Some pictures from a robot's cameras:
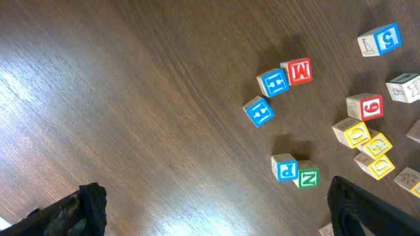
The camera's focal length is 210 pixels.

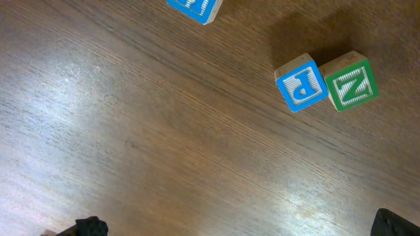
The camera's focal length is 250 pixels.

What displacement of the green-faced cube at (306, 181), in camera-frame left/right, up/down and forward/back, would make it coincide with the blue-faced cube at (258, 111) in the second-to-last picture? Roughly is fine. left: 77 millimetres, up: 103 millimetres, back: 24 millimetres
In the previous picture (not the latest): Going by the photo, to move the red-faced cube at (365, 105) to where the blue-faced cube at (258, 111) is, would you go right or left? left
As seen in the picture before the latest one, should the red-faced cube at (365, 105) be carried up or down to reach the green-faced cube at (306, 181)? down
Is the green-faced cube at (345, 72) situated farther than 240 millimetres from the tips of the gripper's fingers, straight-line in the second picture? no
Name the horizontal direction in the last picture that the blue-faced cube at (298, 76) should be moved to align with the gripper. left
